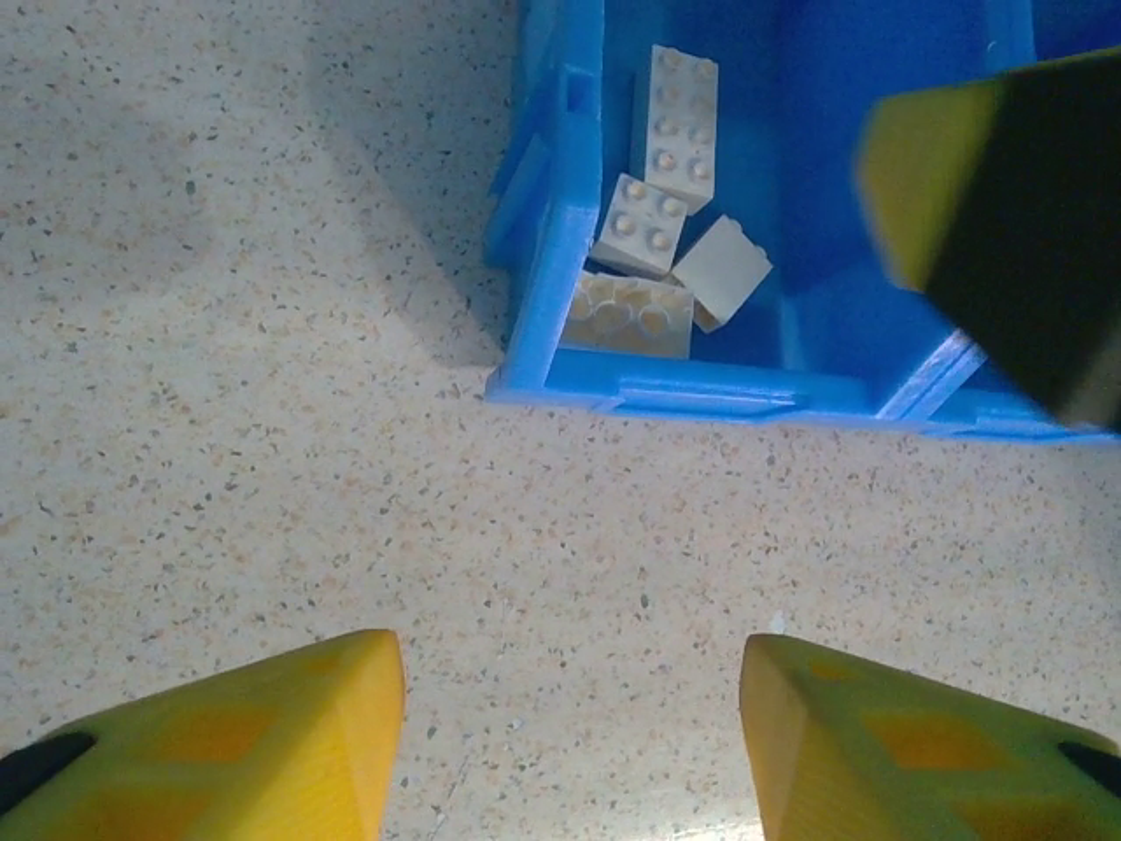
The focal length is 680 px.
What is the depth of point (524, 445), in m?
0.271
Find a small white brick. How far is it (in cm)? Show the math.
Pixel: (643, 219)
Edge pixels: (626, 271), (657, 189)
Apparent span = sqrt((657 - 626)^2 + (271 - 189)^2) = 88 px
Actual span ≈ 3.6 cm
Distance = focal length * actual span / apparent span = 680 * 3.6 / 88 = 27.8 cm
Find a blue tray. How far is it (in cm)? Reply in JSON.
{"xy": [831, 346], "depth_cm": 27.1}
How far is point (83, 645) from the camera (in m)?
0.218
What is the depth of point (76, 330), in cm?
22.9
